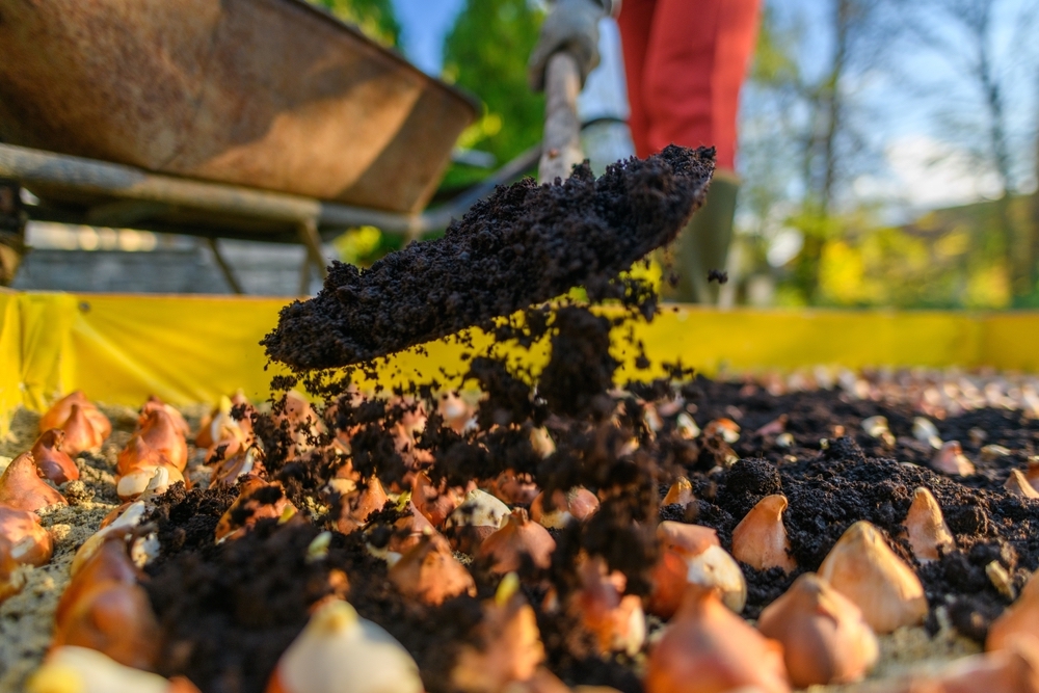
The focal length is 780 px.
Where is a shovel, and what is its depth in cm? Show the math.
Pixel: (504, 249)
Opposite edges: (273, 358), (710, 150)
Apparent size = √((710 − 273)² + (358 − 150)²) = 484 px
Real size ≈ 28.1 cm
Distance from the camera = focal length × real size / apparent size = 780 × 28.1 / 484 = 45.3 cm
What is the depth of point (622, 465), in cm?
38.7
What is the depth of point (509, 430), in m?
0.42
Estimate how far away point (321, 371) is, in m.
0.47
